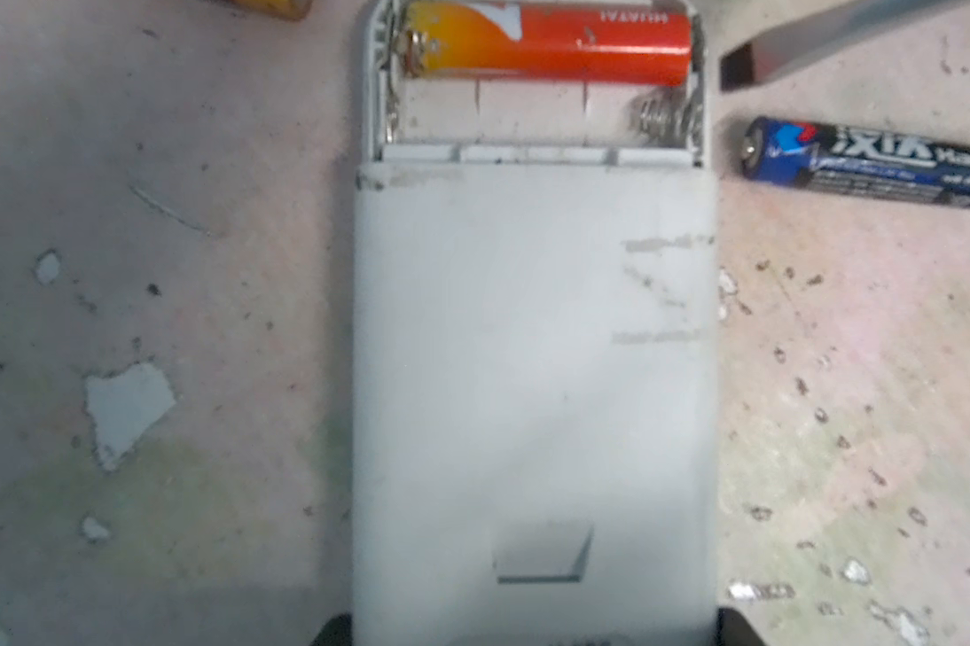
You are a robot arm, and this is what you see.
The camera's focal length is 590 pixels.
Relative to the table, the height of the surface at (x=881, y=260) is 0.0 centimeters.
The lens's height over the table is 10.1 centimeters.
